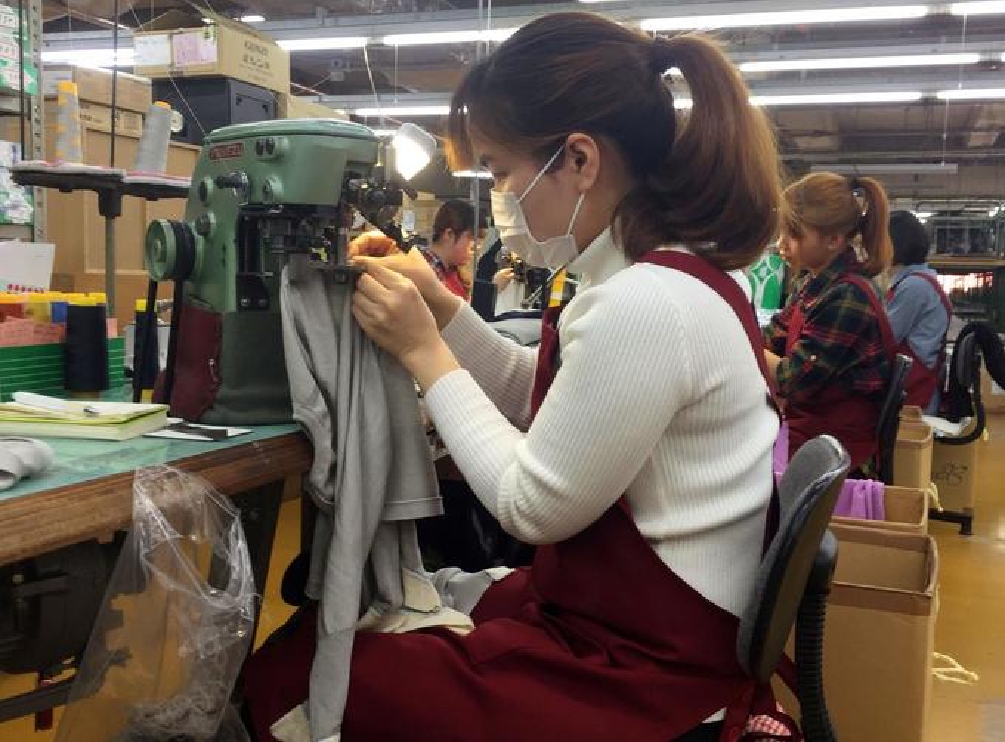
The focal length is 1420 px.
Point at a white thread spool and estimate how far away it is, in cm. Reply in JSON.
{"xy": [68, 123], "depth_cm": 240.5}
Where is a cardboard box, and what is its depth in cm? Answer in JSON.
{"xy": [210, 52], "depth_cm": 400.7}
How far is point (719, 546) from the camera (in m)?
1.74
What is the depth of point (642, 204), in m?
1.86
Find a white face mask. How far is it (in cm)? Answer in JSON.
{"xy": [522, 231], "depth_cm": 195.1}
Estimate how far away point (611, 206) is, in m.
1.89
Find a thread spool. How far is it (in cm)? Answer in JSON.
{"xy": [144, 352], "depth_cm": 206.3}
